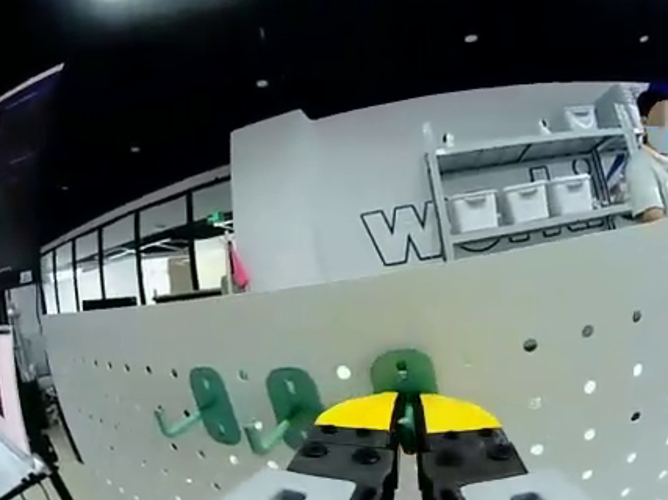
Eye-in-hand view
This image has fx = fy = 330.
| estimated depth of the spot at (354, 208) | 2.73 m |
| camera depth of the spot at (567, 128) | 1.85 m |
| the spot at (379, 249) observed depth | 2.66 m |
